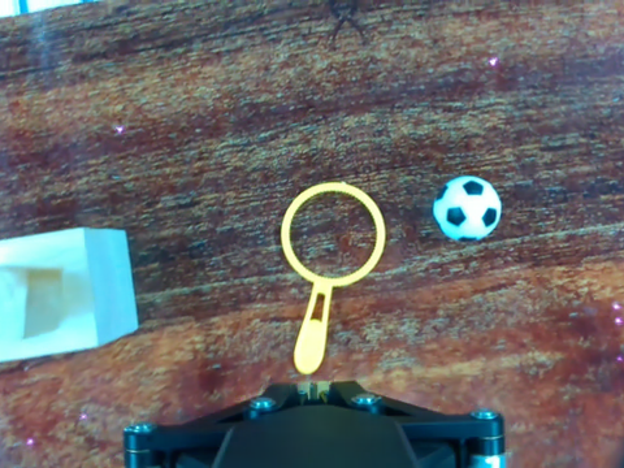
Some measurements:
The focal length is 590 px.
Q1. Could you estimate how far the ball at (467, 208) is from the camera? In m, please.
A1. 0.296 m

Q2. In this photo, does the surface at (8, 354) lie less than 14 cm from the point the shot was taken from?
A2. No

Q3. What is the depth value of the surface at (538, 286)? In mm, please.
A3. 327 mm

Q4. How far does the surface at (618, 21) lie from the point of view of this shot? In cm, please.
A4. 32.7 cm

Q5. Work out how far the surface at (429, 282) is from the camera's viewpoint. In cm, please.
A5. 32.9 cm

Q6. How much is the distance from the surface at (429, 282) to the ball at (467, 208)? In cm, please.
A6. 5.3 cm

